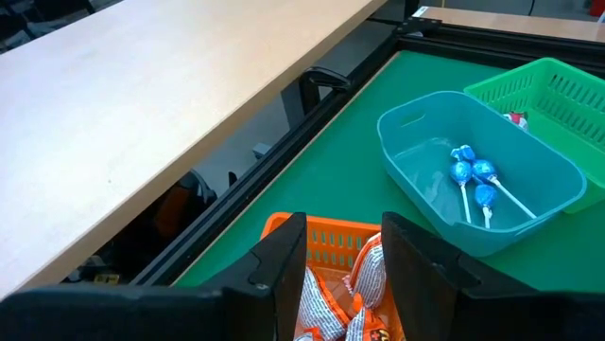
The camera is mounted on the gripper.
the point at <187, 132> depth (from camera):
395 mm
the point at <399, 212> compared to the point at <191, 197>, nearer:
the point at <399, 212>
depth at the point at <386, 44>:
483 mm
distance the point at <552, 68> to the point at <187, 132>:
425 mm
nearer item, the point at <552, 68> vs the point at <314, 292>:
the point at <314, 292>
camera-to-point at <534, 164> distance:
255 mm
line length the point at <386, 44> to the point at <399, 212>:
311 mm
